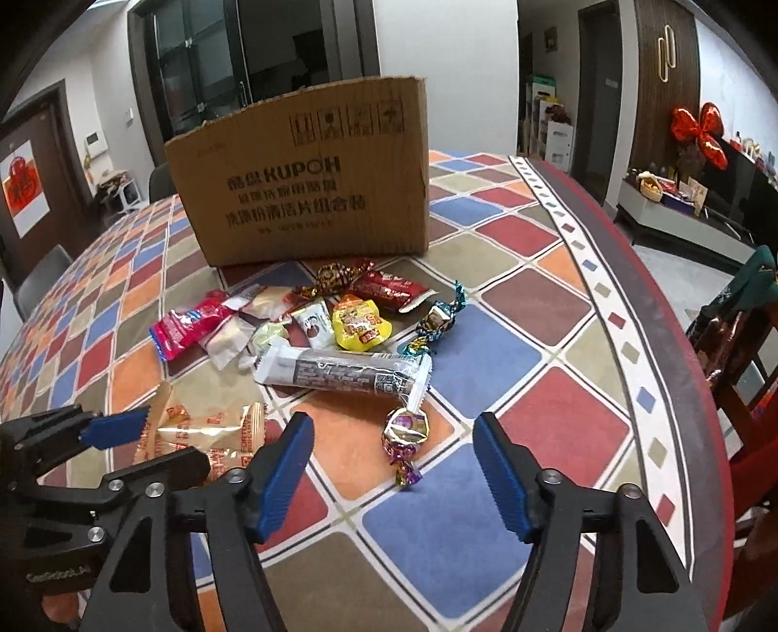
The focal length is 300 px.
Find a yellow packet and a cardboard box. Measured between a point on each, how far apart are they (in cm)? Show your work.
Yellow packet: pixel (360, 327), depth ≈ 17.9 cm
Cardboard box: pixel (322, 169), depth ≈ 19.4 cm
Offset across the image ≈ 12.3 cm
Depth offset = 19.4 − 17.9 = 1.5 cm
Distance = √(offset across the image² + depth offset²) = √(12.3² + 1.5²) = 12.4 cm
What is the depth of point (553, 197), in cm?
34.7
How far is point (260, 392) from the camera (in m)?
0.17
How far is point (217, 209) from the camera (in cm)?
22.1
